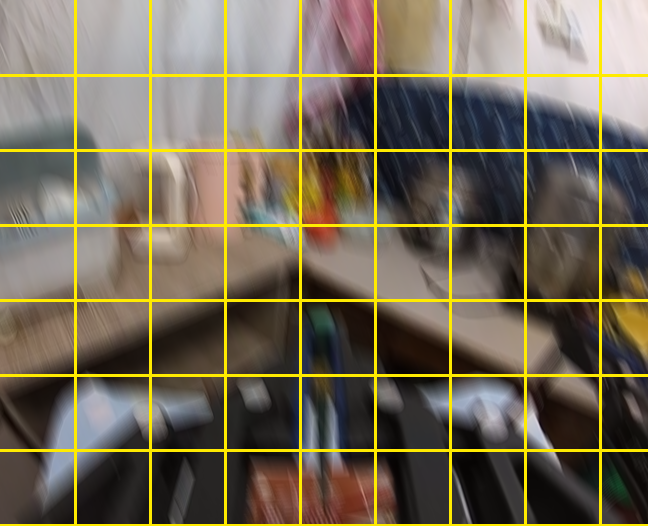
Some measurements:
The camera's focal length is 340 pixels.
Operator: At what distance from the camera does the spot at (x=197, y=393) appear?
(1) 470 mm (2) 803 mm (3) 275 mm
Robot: 2
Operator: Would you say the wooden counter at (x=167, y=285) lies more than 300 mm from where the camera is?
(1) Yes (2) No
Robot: 1
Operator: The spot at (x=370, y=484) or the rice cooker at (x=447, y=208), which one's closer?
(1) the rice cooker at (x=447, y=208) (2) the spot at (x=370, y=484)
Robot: 2
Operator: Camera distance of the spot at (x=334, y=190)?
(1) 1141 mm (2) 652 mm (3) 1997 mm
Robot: 1
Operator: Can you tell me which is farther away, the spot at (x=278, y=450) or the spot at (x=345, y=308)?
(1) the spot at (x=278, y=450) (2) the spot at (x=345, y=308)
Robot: 2
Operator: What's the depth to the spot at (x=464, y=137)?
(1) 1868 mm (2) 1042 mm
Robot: 2
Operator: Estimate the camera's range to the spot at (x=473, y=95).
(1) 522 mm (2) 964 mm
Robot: 2
